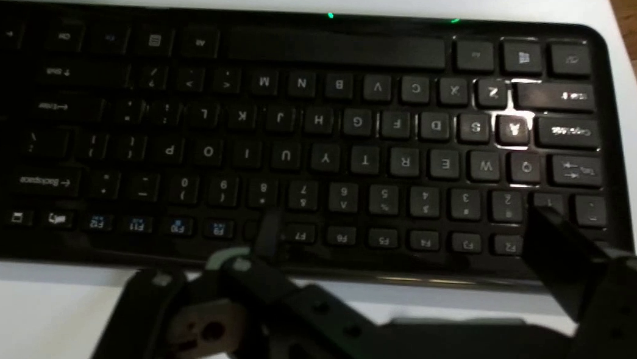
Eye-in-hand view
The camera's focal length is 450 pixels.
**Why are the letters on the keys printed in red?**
The letters on the keys are not red; they're whitish.

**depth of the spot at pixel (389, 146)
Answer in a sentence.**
I'd say 21.7 cm.

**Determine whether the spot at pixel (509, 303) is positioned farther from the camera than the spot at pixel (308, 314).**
Yep.

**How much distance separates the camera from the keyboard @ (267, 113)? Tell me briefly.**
Somewhere near 22.1 cm.

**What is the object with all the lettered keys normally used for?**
Typing on a computer

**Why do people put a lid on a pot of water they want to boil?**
The lid keeps heat in, so the water boils sooner.

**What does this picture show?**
A black computer keyboard lies upside down from the camera's view on a white surface, with dark gripper parts at the bottom of the picture.

